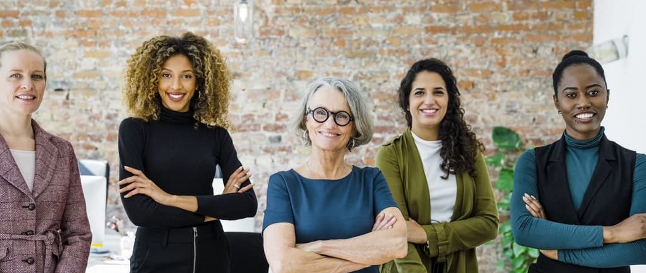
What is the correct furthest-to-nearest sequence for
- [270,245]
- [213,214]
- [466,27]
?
[466,27] > [213,214] > [270,245]

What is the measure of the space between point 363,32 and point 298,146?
1.08 metres

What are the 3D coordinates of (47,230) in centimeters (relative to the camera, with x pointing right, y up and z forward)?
(-103, -35, 232)

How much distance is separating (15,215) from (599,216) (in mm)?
2135

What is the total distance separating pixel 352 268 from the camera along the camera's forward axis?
2.06 metres

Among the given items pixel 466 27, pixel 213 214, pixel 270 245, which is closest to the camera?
pixel 270 245

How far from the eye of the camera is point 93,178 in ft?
11.1

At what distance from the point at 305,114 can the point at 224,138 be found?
21.5 inches

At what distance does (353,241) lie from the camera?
204 centimetres

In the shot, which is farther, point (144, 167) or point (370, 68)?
point (370, 68)

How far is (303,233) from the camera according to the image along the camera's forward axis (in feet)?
6.92

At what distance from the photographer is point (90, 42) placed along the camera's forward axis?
5238mm

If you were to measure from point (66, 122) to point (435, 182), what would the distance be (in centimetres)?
376

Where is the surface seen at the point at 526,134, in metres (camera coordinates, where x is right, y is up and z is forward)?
(1.63, 0.02, 5.08)

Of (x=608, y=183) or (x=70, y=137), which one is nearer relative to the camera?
(x=608, y=183)

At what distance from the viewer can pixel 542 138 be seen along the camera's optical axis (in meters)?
5.08

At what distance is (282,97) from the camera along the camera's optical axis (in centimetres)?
518

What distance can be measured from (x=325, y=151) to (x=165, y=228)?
73 centimetres

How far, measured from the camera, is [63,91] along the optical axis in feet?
17.3

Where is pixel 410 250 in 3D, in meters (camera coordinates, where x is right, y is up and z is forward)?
(0.34, -0.45, 2.48)

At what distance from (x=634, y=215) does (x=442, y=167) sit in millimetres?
742

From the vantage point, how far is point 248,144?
17.1 feet

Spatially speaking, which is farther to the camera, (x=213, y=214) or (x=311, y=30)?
(x=311, y=30)
